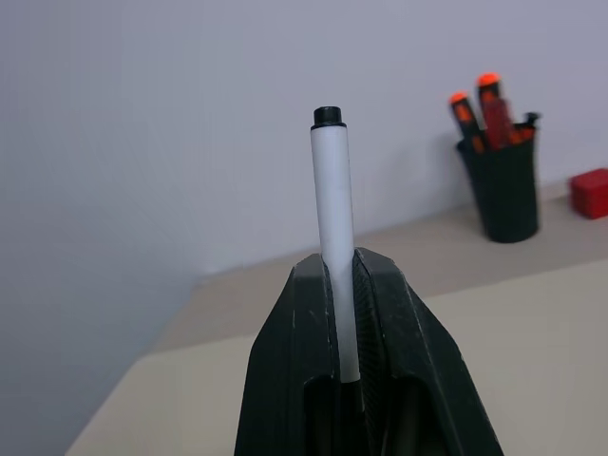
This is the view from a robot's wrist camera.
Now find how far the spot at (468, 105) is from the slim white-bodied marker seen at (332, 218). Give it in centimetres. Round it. approximately 41 centimeters
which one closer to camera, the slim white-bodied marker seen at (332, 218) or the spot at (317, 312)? the spot at (317, 312)
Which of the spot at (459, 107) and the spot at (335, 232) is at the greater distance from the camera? the spot at (459, 107)
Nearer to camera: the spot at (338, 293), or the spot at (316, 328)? the spot at (316, 328)
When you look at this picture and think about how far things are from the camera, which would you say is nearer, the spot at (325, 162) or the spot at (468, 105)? the spot at (325, 162)
